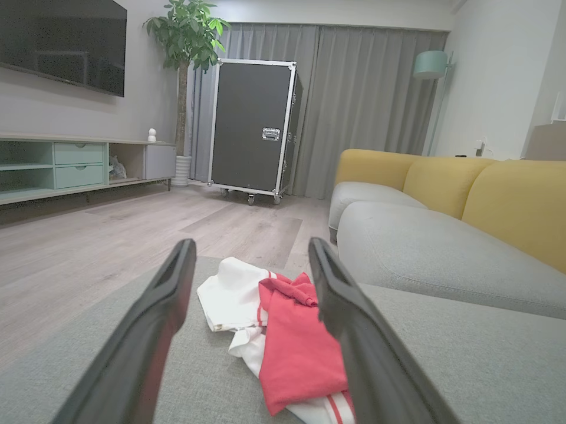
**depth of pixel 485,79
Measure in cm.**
It's roughly 234.9 cm from the lens.

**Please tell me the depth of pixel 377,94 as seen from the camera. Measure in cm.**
Roughly 352.5 cm.

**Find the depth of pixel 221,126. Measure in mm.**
2681 mm.

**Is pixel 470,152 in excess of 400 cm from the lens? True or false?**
false

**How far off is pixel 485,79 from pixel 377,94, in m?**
About 1.310 m apart.

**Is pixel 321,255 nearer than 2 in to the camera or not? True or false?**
false

